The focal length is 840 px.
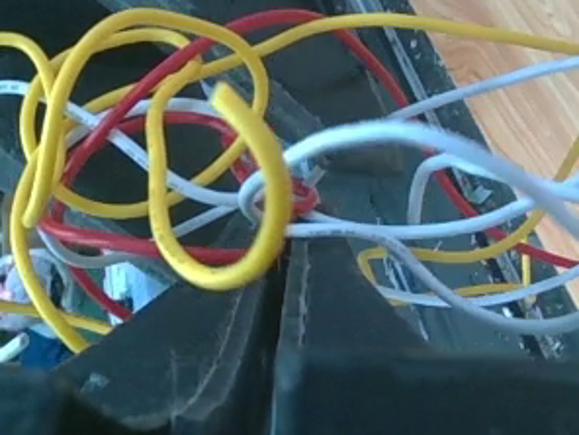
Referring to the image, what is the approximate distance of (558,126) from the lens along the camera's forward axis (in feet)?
1.423

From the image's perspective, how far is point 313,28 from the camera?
0.138 metres

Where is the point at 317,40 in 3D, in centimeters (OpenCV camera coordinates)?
(0.5, -3.0, 14.1)

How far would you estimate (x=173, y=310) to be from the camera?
0.315ft

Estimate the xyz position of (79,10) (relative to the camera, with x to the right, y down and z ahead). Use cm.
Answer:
(-4.6, -4.5, 18.1)

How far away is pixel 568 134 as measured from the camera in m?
0.427

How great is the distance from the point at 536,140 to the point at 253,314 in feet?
1.246

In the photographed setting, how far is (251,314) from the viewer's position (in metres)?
0.096

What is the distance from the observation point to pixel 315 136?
0.416ft

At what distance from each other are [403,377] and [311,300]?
0.205 ft

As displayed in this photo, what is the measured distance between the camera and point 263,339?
0.097 m

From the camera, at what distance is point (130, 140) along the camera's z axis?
0.511 feet

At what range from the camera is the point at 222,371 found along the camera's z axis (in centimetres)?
7.8

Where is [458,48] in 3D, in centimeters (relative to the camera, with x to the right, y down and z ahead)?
(10.6, -10.6, 51.4)
